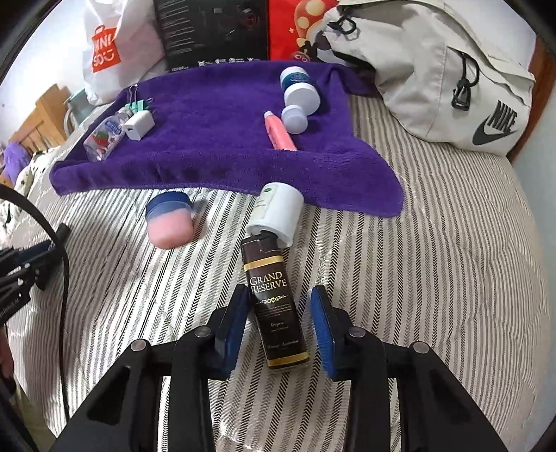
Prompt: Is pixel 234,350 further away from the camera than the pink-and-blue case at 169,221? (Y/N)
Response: N

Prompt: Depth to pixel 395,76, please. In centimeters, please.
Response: approximately 17.6 cm

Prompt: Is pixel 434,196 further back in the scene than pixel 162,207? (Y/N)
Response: Y

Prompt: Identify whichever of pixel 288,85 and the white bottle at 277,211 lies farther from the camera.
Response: pixel 288,85

